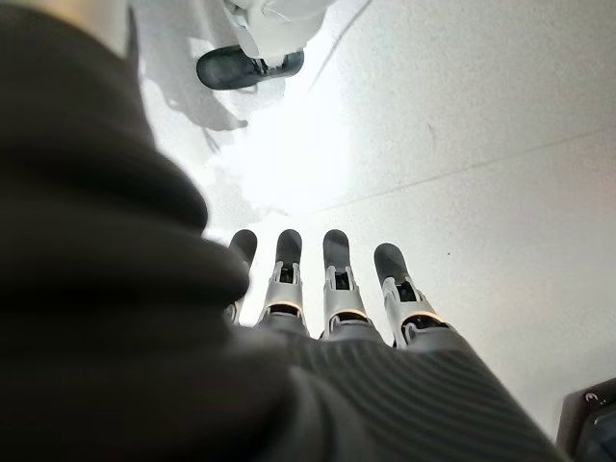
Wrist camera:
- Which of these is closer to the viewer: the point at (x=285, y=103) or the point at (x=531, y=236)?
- The point at (x=285, y=103)
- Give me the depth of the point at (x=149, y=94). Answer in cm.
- ~48.7 centimetres
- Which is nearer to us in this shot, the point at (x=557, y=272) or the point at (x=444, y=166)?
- The point at (x=444, y=166)
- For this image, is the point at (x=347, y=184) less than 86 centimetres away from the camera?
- Yes
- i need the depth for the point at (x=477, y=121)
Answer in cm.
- ~54.2 centimetres
